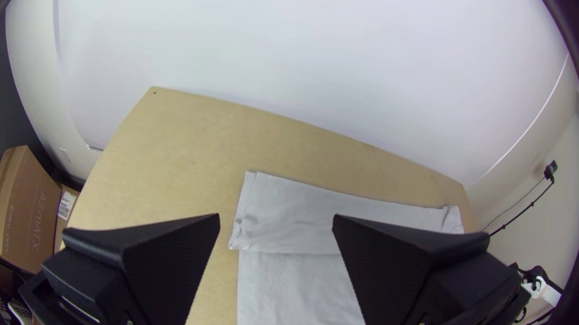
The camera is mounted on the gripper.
When you look at this picture and think about how far things are from the camera, which would you say is nearer, the spot at column 454, row 147 or the spot at column 155, row 114?
a) the spot at column 454, row 147
b) the spot at column 155, row 114
Answer: b)
When you look at this picture and think about how far things are from the camera, which would you say is nearer, the spot at column 304, row 23 or the spot at column 192, row 256?
a) the spot at column 192, row 256
b) the spot at column 304, row 23
Answer: a)
When you look at this picture and think about how far things are from the camera, which would you say is nearer, the spot at column 345, row 165 or the spot at column 450, row 159?
a) the spot at column 450, row 159
b) the spot at column 345, row 165
Answer: b)
